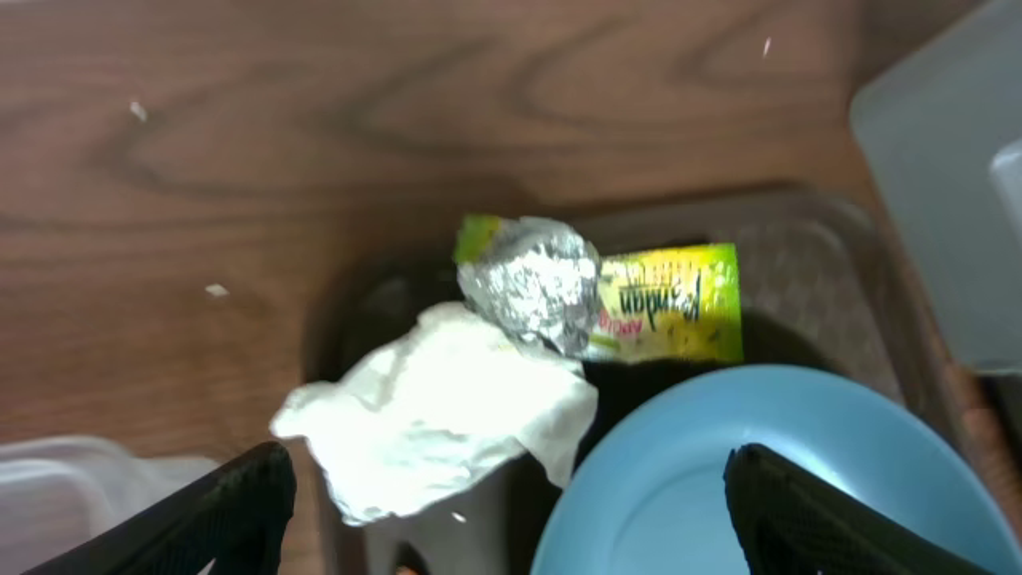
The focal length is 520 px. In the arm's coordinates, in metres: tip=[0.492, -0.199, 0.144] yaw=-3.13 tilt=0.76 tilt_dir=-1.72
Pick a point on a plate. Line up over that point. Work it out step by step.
Plate: pixel (641, 519)
Going straight down, the gripper lands at: (468, 454)
Offset right in the image: about 0.079 m
Offset up in the image: about -0.029 m
Image right, in the arm's axes = (cos(yaw), sin(yaw)) = (cos(-3.13), sin(-3.13)) = (-1.000, -0.012)
Image up, in the arm's axes = (-sin(yaw), cos(yaw)) = (0.012, -1.000)
Move = offset right * image right + offset up * image up = 0.079 * (-1.000, -0.012) + (-0.029) * (0.012, -1.000) = (-0.079, 0.028) m
Target = tip + move = (0.492, -0.199) + (-0.079, 0.028) = (0.413, -0.171) m
Length of the move = sqrt((-0.079)^2 + 0.028^2) = 0.084 m
Lined up already (within 0.02 m)? 0.084 >= 0.02, so no
